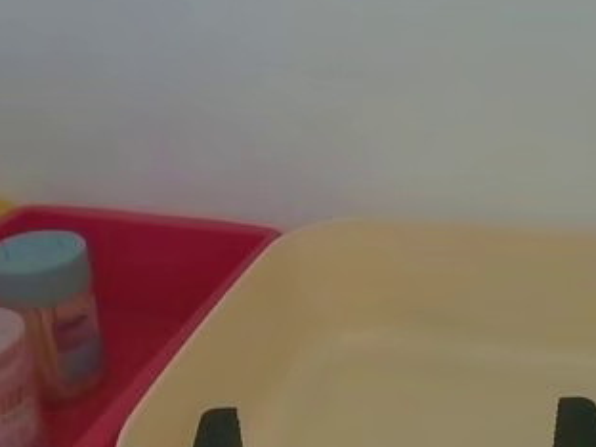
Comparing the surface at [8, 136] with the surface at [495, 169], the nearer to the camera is the surface at [495, 169].
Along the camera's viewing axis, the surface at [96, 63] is 47 cm out.
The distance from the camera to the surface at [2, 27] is 48 cm.
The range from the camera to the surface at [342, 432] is 38 cm.
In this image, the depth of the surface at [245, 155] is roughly 47 cm.
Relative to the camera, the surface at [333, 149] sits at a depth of 45 cm.
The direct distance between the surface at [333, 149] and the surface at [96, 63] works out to 15 cm.
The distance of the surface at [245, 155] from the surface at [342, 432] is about 18 cm.
